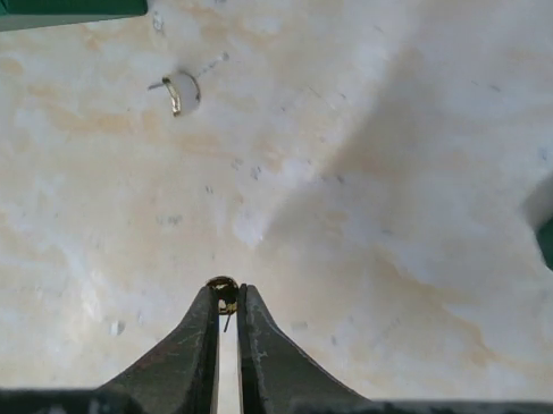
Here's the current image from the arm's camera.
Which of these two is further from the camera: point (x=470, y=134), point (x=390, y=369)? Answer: point (x=390, y=369)
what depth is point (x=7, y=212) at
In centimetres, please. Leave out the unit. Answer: 21.1
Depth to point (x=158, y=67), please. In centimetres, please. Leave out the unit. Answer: 16.4
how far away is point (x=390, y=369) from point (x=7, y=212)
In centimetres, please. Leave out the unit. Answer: 17.3
